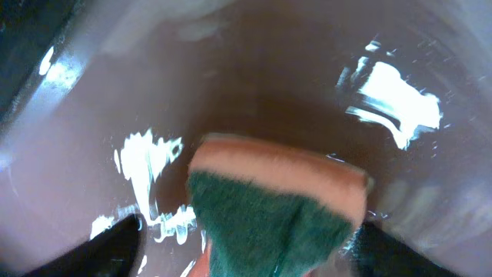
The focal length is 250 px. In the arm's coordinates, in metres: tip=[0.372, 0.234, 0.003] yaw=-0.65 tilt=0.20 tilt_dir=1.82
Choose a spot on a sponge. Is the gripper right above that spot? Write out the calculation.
Sponge: at (279, 196)
Going straight down, the gripper lands at: (244, 227)
Gap right in the picture: about 0.012 m
Gap up in the picture: about 0.023 m
Picture right, in the arm's axes = (cos(yaw), sin(yaw)) = (cos(-0.65), sin(-0.65)) = (0.796, -0.605)
Picture up, in the arm's axes = (-sin(yaw), cos(yaw)) = (0.605, 0.796)
Move = gap right * picture right + gap up * picture up = 0.012 * (0.796, -0.605) + 0.023 * (0.605, 0.796) = (0.023, 0.011) m
New position = tip + move = (0.372, 0.234) + (0.023, 0.011) = (0.395, 0.245) m
Length of the move = sqrt(0.023^2 + 0.011^2) = 0.025 m
Lined up (within 0.02 m)? 0.025 >= 0.02, so no
